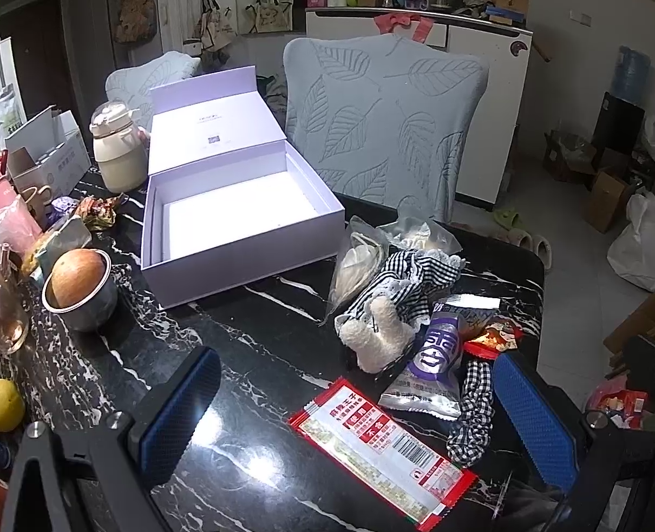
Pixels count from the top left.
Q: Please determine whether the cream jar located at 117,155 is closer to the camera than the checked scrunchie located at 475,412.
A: no
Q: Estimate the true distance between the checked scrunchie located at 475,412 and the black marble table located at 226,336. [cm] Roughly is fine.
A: I'd say 23cm.
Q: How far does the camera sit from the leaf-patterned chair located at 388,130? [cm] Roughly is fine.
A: 63cm.
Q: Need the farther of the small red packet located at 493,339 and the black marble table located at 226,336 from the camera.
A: That would be the black marble table.
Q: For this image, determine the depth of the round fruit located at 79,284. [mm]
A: I'd estimate 269mm.
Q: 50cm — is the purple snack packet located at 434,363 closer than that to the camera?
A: yes
